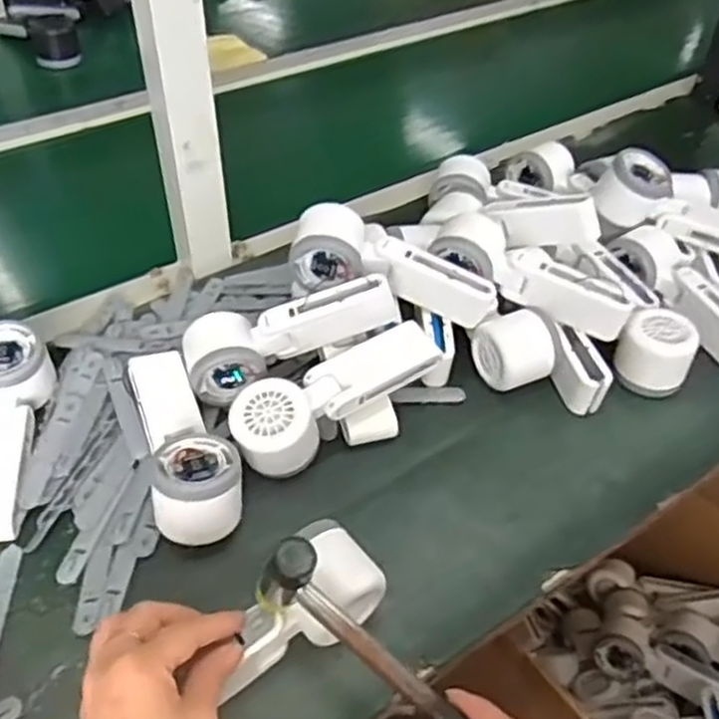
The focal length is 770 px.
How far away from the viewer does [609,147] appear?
0.93 metres

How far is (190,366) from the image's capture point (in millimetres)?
589

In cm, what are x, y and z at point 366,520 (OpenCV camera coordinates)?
(0.5, 11.4, 54.3)

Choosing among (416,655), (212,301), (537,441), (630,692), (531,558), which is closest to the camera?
(416,655)

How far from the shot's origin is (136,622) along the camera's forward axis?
15.72 inches

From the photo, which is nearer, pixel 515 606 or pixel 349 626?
pixel 349 626

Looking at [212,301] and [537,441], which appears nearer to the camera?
[537,441]

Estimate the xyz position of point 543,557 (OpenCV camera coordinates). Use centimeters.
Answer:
(12.7, 13.7, 53.0)

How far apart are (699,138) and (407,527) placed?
0.76 metres

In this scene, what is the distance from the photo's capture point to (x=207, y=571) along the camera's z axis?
0.51 meters

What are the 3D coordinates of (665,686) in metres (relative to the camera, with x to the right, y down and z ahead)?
(0.357, 0.381, 0.895)

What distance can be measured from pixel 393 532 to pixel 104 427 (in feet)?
0.75

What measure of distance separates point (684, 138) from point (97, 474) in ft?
2.71

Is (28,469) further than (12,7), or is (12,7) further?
(12,7)

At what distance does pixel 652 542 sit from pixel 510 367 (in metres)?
0.58

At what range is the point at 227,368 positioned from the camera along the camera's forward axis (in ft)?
1.91

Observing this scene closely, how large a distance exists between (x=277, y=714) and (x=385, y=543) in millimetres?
134

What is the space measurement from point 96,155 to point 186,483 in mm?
922

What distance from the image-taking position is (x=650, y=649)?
35.45 inches

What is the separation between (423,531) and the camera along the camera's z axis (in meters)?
0.54

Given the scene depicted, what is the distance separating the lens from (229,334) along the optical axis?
597 mm

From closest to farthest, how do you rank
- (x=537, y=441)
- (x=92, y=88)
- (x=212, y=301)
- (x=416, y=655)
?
1. (x=416, y=655)
2. (x=537, y=441)
3. (x=212, y=301)
4. (x=92, y=88)

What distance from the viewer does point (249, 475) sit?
56.1 centimetres
